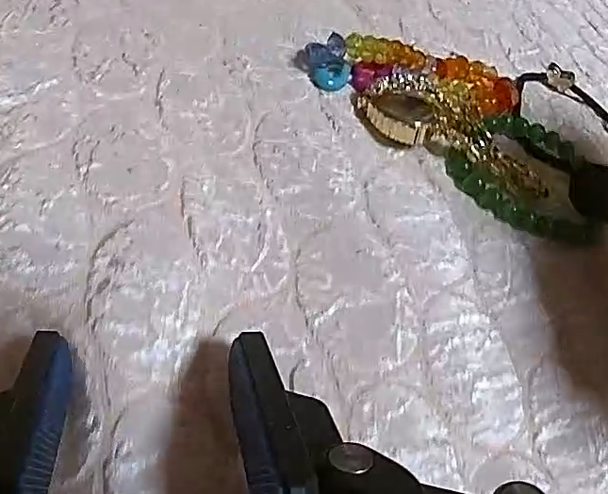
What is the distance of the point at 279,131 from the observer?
0.181 meters

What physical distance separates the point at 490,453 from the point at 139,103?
0.474 feet

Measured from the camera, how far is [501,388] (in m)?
0.149

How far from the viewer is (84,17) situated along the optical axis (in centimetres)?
19.2

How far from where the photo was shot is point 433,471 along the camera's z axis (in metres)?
0.131

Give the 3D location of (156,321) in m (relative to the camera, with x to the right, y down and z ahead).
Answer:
(-0.034, 0.018, 0.133)

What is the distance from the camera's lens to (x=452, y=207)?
18.3 centimetres

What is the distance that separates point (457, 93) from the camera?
21.4cm

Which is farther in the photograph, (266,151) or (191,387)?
(266,151)

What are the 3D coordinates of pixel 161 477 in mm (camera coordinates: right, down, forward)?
(-28, 49, 113)

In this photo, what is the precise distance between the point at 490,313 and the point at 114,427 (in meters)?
0.107

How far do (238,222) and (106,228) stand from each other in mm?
36

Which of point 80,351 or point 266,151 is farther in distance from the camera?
point 266,151

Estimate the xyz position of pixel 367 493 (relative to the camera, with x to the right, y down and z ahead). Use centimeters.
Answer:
(1.0, 3.4, 7.5)

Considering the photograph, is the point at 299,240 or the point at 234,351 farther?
the point at 299,240

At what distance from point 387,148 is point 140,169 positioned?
0.269ft

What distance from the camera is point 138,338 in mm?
129

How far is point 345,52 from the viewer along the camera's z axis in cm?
20.2

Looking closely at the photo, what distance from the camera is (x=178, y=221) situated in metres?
0.151

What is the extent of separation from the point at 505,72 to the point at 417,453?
0.180 meters

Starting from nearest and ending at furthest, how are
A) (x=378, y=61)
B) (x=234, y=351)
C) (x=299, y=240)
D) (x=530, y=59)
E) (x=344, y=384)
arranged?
(x=234, y=351) → (x=344, y=384) → (x=299, y=240) → (x=378, y=61) → (x=530, y=59)

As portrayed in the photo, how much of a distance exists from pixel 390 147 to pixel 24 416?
143 mm

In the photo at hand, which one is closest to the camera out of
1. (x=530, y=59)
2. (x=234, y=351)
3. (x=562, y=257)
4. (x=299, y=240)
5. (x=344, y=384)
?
(x=234, y=351)
